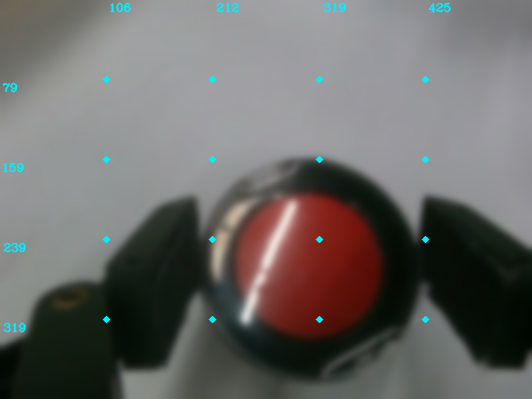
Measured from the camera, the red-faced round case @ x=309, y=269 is 0.085 metres away.
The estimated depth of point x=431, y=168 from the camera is 0.170 metres.
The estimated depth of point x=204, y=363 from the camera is 0.123 metres.
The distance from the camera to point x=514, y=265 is 0.063 metres.
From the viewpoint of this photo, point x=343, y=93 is 0.187 metres away.
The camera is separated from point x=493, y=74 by 0.205 metres.
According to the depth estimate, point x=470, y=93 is 0.196 metres from the camera.
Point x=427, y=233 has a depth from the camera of 0.090 metres.
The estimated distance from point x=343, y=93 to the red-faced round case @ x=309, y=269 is 0.128 metres.
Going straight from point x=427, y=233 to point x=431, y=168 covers 0.092 metres.
